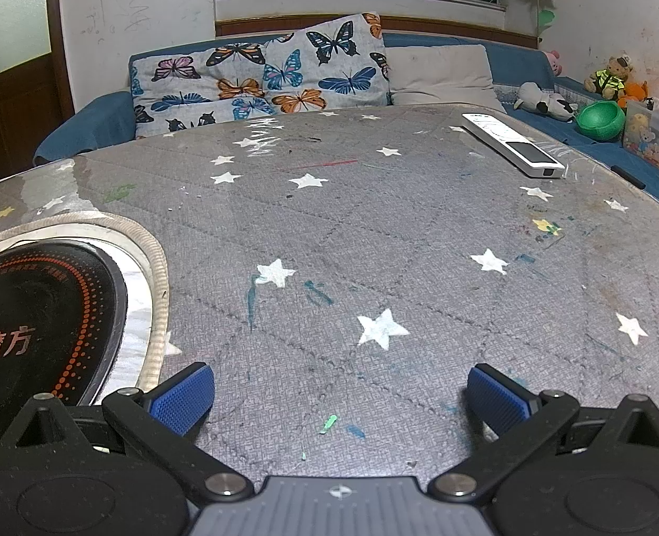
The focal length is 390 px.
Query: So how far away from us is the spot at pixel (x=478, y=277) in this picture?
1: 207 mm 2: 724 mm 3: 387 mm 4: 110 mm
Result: 1: 207 mm
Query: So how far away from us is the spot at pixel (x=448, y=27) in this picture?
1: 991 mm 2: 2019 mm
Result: 2: 2019 mm
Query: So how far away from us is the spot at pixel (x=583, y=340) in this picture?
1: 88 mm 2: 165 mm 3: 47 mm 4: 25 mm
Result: 2: 165 mm
